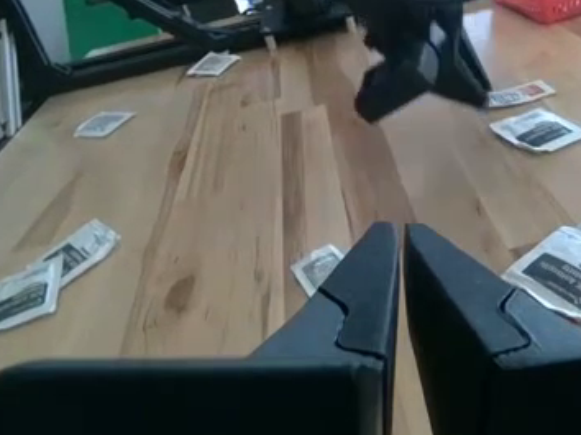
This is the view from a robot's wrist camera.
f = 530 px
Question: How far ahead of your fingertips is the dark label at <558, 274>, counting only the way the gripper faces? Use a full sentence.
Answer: Along where the gripper points, the separation between its tips and the dark label at <558, 274> is 5.6 inches.

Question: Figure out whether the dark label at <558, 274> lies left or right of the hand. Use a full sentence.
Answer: In the photo, the dark label at <558, 274> is found to the right of the gripper.

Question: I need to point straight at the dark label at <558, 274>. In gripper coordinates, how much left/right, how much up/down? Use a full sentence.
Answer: To line the gripper up with the dark label at <558, 274> in its own frame, it should move 3.8 inches to the right and 4.0 inches down.

